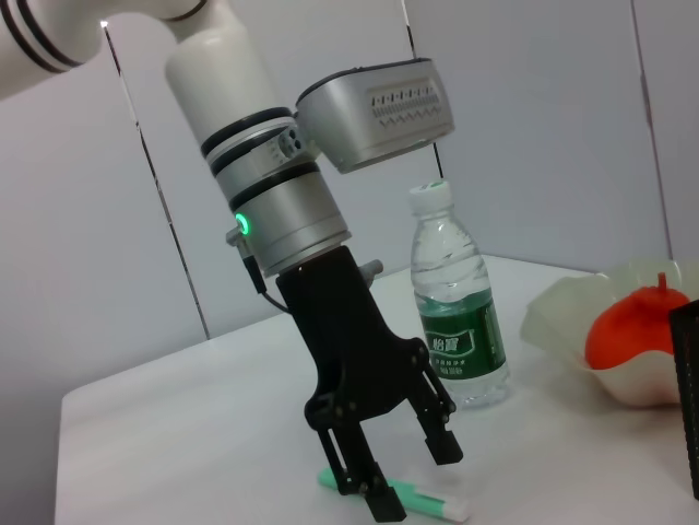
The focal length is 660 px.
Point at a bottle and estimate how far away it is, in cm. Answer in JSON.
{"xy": [455, 301], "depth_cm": 50.1}
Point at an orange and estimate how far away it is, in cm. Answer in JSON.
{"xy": [636, 324], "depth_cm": 46.7}
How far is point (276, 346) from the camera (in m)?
0.81
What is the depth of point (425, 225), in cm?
50.4
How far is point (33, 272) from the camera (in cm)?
83.4
